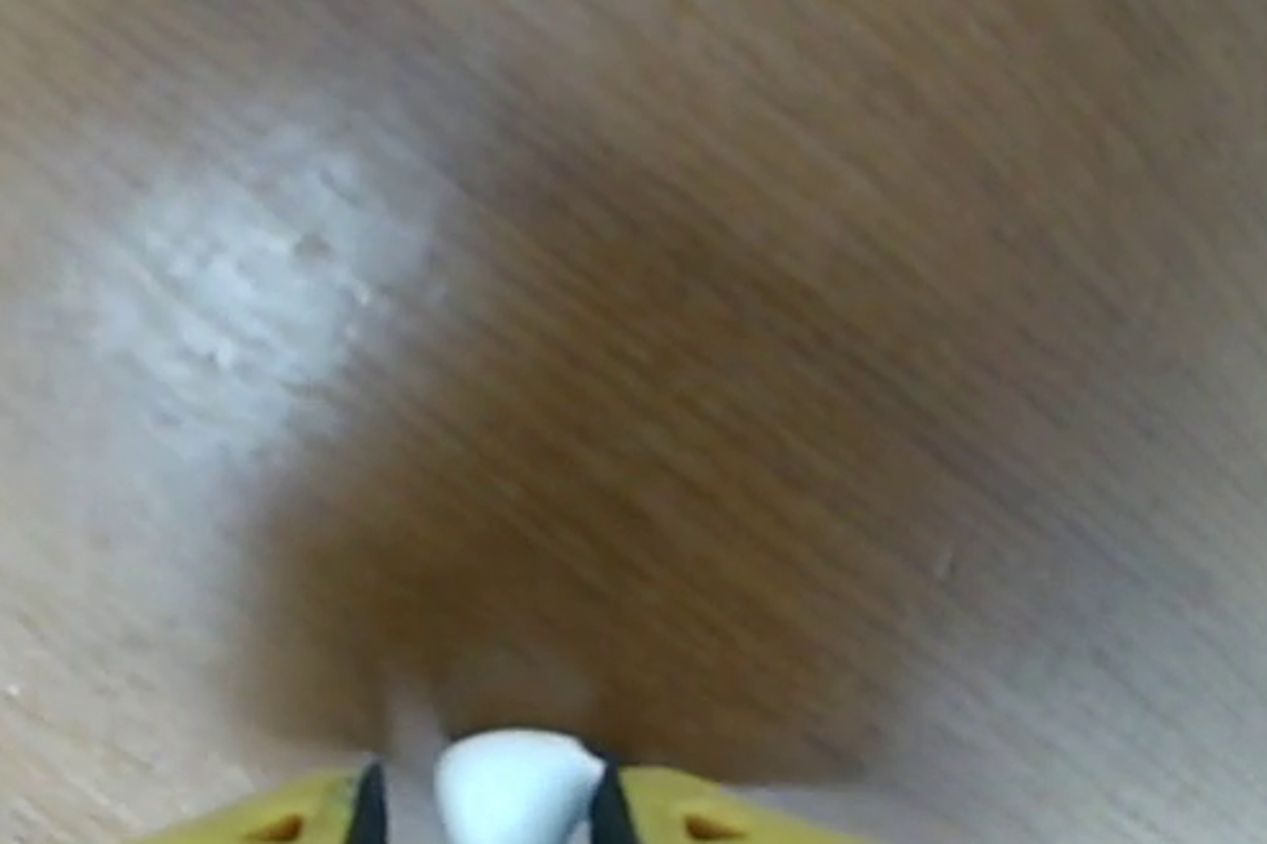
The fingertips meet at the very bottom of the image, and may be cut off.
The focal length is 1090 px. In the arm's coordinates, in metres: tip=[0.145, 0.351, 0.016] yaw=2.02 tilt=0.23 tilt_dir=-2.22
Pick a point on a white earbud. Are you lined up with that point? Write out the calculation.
White earbud: pixel (509, 786)
Where the gripper would land: (537, 803)
Offset right in the picture ≈ -0.002 m
Offset up in the picture ≈ 0.003 m
Picture right, in the arm's axes = (cos(yaw), sin(yaw)) = (cos(2.02), sin(2.02)) = (-0.434, 0.901)
Picture up, in the arm's axes = (-sin(yaw), cos(yaw)) = (-0.901, -0.434)
Move = offset right × picture right + offset up × picture up = -0.002 × (-0.434, 0.901) + 0.003 × (-0.901, -0.434) = (-0.002, -0.003) m
Target = tip + move = (0.145, 0.351) + (-0.002, -0.003) = (0.143, 0.348) m
Length of the move = √((-0.002)² + (-0.003)²) = 0.004 m
Lined up (within 0.02 m)? 0.004 < 0.02, so yes
